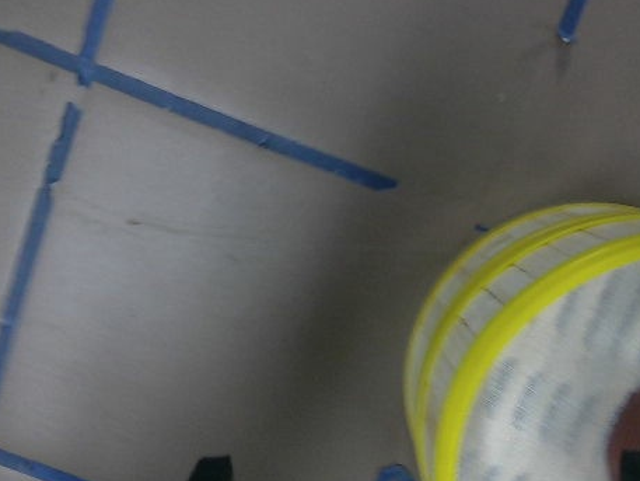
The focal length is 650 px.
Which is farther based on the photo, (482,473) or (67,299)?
(67,299)

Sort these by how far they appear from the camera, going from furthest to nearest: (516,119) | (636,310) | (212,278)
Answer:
(212,278)
(516,119)
(636,310)

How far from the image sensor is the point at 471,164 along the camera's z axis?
0.383 m

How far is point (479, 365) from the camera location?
279 millimetres

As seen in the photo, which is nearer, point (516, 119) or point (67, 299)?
point (516, 119)

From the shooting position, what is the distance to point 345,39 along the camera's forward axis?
0.379m

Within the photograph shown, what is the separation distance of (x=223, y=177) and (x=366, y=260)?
0.100 meters

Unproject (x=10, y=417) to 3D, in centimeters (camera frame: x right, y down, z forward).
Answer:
(-19.6, 11.2, 42.9)

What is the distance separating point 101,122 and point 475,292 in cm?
24.0

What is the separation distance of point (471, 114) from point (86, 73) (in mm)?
228

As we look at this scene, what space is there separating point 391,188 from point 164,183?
137 millimetres

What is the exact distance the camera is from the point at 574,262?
279mm

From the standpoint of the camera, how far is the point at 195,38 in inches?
15.16

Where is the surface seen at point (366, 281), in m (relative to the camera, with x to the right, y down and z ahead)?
(0.029, 0.025, 0.399)

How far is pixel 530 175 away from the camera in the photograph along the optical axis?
38.1 centimetres

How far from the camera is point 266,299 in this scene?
0.405 meters

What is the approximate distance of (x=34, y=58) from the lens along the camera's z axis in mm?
392

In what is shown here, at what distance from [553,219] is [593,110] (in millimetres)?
74

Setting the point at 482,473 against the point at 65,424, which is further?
the point at 65,424

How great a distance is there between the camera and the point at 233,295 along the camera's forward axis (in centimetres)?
40.7

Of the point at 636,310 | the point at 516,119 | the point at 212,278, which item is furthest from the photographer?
the point at 212,278

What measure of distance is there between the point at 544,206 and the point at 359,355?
146 millimetres

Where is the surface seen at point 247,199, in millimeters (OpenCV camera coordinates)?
(-44, -25, 397)
